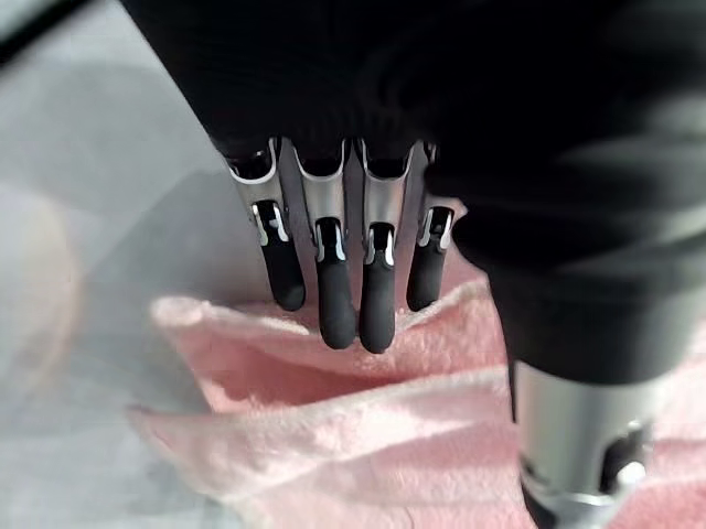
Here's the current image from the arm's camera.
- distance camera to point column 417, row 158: 127 mm.
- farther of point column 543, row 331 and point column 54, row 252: Point column 54, row 252.
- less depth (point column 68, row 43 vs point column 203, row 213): Point column 68, row 43.
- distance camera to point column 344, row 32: 61 mm.
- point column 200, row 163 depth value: 170 mm.
